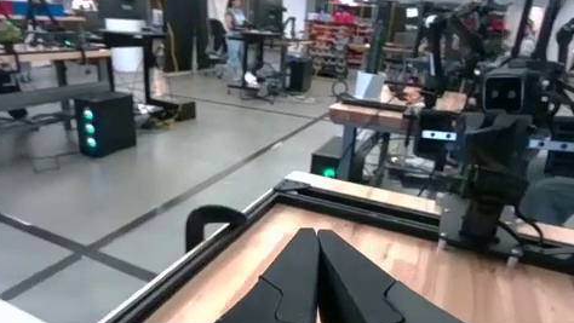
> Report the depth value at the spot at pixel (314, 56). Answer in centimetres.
604.6 centimetres
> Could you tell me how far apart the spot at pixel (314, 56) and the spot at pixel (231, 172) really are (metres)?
3.370 metres
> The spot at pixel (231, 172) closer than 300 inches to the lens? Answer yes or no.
yes
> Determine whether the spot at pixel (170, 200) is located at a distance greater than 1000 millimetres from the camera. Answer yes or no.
yes
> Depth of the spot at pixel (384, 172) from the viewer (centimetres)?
292.3 centimetres
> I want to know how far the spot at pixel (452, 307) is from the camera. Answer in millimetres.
507 millimetres
